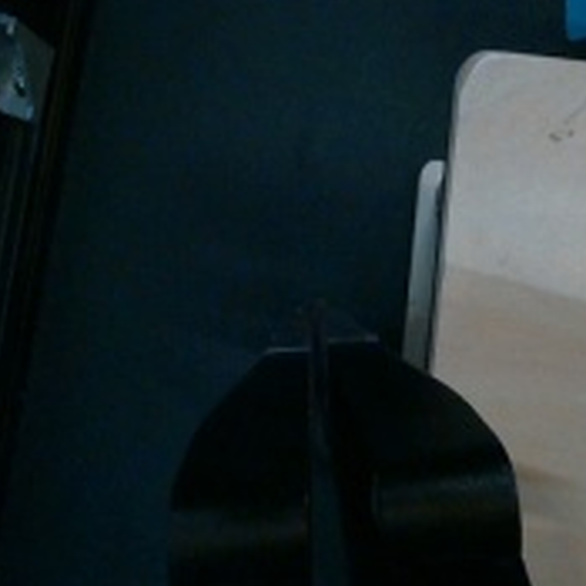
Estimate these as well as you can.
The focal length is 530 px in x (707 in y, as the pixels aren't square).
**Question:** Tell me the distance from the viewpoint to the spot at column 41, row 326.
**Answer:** Roughly 28.4 cm from the viewpoint.

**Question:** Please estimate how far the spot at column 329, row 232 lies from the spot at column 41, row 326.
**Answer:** Close to 16.0 cm.

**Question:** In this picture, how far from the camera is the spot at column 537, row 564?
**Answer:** Its depth is about 12.3 cm.

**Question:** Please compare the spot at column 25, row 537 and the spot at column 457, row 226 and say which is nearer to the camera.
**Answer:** Closer: the spot at column 457, row 226

